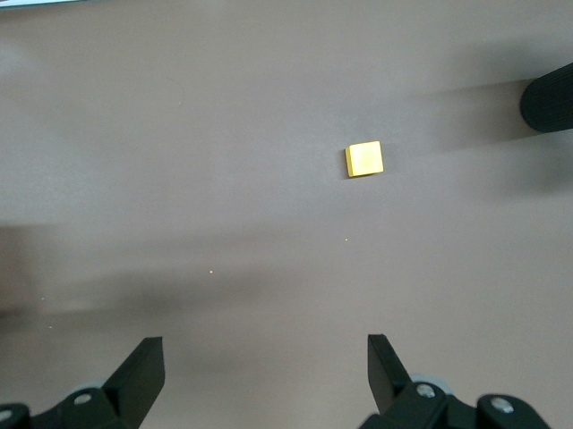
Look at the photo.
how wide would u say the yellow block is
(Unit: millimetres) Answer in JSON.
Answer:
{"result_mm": 57}
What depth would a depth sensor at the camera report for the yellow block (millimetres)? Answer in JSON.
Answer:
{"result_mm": 553}
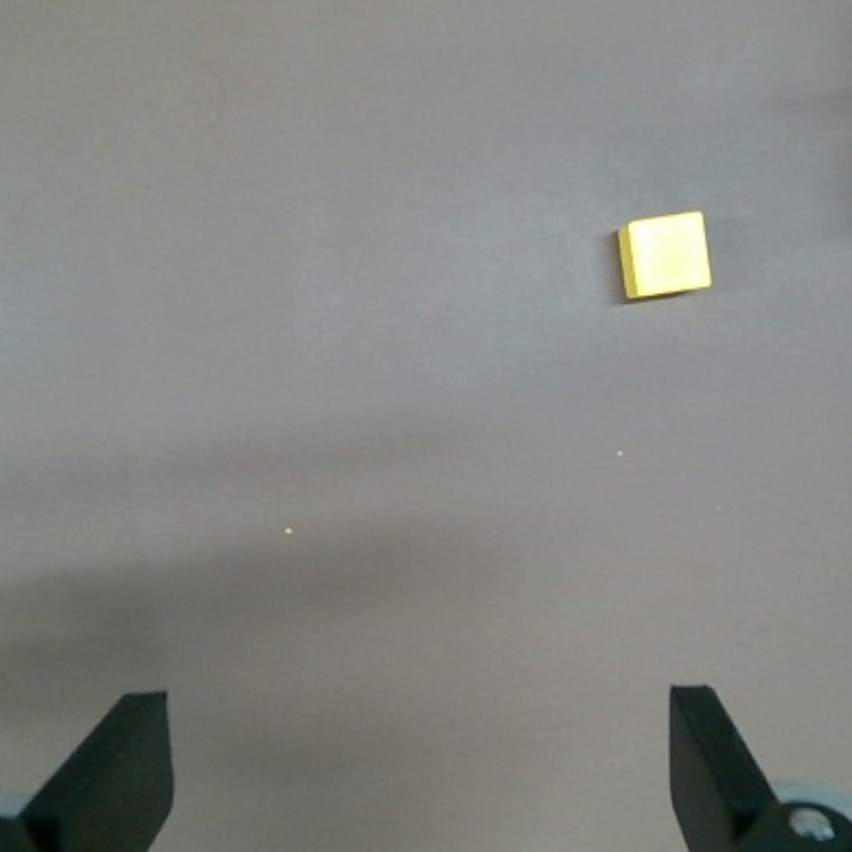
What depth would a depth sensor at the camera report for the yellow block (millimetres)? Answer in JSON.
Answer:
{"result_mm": 552}
